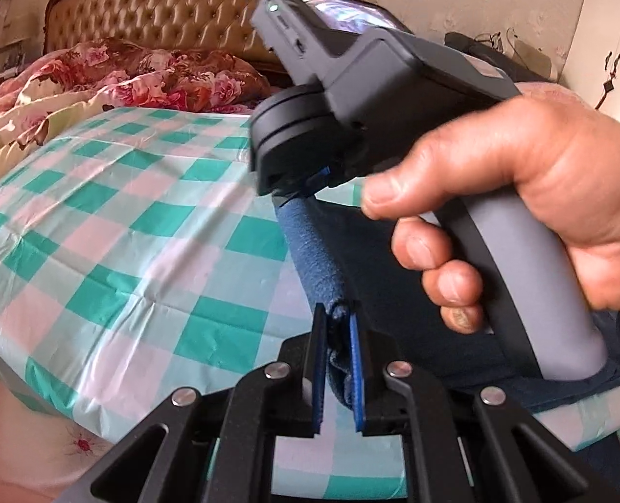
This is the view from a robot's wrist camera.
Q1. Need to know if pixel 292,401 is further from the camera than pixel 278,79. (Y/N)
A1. N

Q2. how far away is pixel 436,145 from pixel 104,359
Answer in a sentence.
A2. In the real scene, pixel 104,359 and pixel 436,145 are separated by 23.1cm, point to point.

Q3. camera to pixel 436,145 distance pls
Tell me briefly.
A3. From the viewpoint of this photo, pixel 436,145 is 7.8cm away.

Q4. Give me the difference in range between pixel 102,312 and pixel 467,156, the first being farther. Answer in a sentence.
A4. Compared with pixel 467,156, pixel 102,312 is farther from the lens by 12.4cm.

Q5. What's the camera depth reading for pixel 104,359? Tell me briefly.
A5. The z-distance from the camera to pixel 104,359 is 16.8cm.

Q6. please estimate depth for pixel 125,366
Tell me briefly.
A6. The picture puts pixel 125,366 at a depth of 16.9cm.

